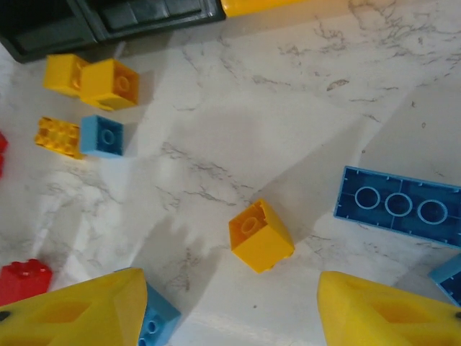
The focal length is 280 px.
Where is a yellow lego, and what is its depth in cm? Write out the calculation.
Pixel: (261, 241)
Edge pixels: (240, 213), (275, 263)
Size in the image = sqrt((275 - 240)^2 + (263 - 213)^2) = 61 px
Actual size ≈ 4.1 cm
Depth = focal length * actual size / size in the image = 280 * 4.1 / 61 = 18.8 cm
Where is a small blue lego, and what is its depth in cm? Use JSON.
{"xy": [162, 316], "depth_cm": 21.0}
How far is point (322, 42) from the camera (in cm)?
20.3
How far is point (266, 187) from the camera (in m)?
0.208
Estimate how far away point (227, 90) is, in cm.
22.9
